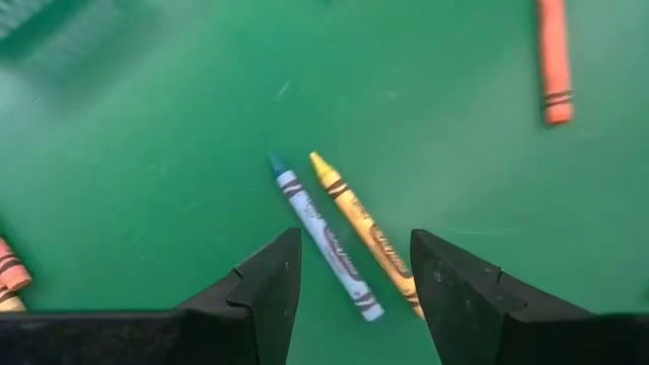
The blue crayon at column 319, row 232 has a depth from the camera of 5.9 inches.
The orange crayon at column 553, row 61 is at a depth of 6.4 inches.
From the viewpoint of this photo, the yellow crayon at column 361, row 225 is 5.9 inches away.
The estimated depth of the spot at column 173, row 198 from the camera is 6.2 inches.
